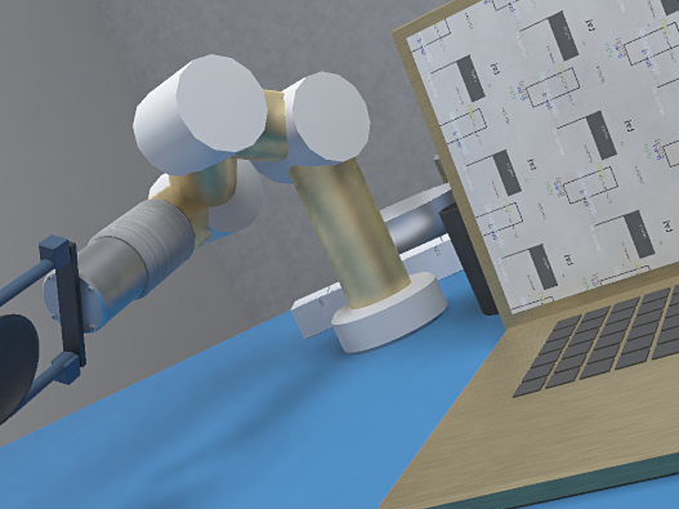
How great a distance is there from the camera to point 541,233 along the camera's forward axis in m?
0.592

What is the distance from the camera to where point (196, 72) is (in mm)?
707

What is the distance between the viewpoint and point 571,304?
0.592 metres

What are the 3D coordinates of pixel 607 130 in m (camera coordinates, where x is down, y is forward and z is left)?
(-0.076, 0.561, -0.165)

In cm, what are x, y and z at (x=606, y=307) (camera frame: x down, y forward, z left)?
(3.2, 55.7, -16.3)

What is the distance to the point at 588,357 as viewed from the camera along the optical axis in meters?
0.488

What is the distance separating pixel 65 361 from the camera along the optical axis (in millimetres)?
706

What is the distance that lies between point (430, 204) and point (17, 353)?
1.648 feet

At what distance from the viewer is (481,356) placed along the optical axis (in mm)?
627

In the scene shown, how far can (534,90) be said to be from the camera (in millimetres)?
578

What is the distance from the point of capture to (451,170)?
2.017 ft

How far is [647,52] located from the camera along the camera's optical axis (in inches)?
21.31

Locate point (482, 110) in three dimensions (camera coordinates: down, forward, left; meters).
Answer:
(-0.094, 0.597, -0.093)
